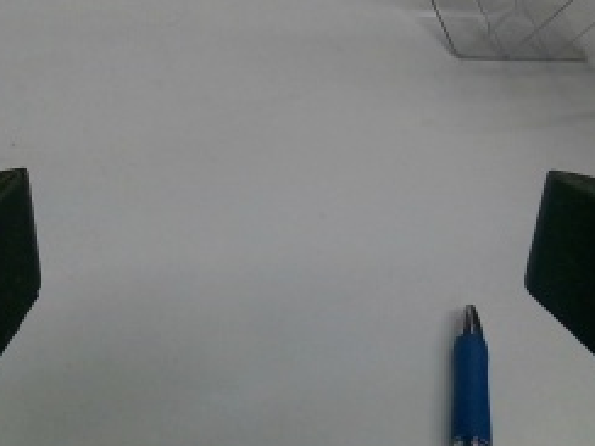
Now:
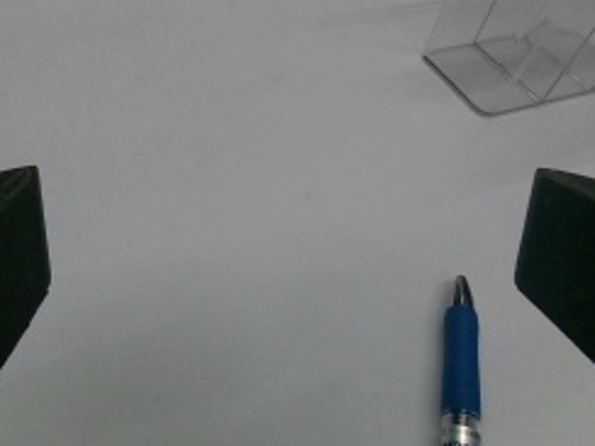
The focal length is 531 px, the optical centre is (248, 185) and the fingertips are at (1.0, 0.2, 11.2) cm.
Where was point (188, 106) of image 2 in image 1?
[203, 115]
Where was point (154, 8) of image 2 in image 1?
[173, 16]
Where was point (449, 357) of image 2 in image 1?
[459, 385]
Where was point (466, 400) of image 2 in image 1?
[477, 428]
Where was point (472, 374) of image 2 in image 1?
[483, 402]
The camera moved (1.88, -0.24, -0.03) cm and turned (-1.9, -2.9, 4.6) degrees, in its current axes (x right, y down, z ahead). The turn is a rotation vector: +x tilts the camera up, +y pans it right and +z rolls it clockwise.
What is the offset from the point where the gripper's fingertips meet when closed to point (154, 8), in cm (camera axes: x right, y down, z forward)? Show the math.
In image 1: (173, 16)
Lens distortion: small
Without the rotation = (173, 16) rotated by (1.9, 2.9, -4.6) degrees = (186, 3)
Parallax in x = 186 − 154 = 32 px
Pixels from centre = 186 − 248 = -62 px
Depth = (focal length × move right − pixels from centre × move ahead) ÷ parallax = (531 × 1.88 − (-62) × (-0.03)) ÷ 32 = (998.28 − 1.86) ÷ 32 = 996.42 ÷ 32 = 31.1 cm
Right of the camera = (x − centre x) × depth ÷ focal length = (154 − 248) × 31.1 ÷ 531 = -5.5 cm
Down from the camera = (y − centre y) × depth ÷ focal length = (8 − 185) × 31.1 ÷ 531 = -10.4 cm
From the fingertips = (right, down, depth) − fingertips = (-5.5, -10.4, 31.1) − (1.0, 0.2, 11.2) = (-6.5, -10.6, 19.9) cm
Between the fingers? no
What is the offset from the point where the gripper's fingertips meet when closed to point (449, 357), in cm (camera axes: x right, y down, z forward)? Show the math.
In image 1: (459, 385)
Lens distortion: small
Without the rotation = (459, 385) rotated by (1.9, 2.9, -4.6) degrees = (503, 351)
Parallax in x = 503 − 449 = 54 px
Pixels from centre = 503 − 248 = 255 px
Depth = (focal length × move right − pixels from centre × move ahead) ÷ parallax = (531 × 1.88 − 255 × (-0.03)) ÷ 54 = (998.28 − (-7.65)) ÷ 54 = 1005.93 ÷ 54 = 18.6 cm
Right of the camera = (x − centre x) × depth ÷ focal length = (449 − 248) × 18.6 ÷ 531 = 7.0 cm
Down from the camera = (y − centre y) × depth ÷ focal length = (357 − 185) × 18.6 ÷ 531 = 6.0 cm
From the fingertips = (right, down, depth) − fingertips = (7.0, 6.0, 18.6) − (1.0, 0.2, 11.2) = (6.0, 5.8, 7.4) cm
Between the fingers? no
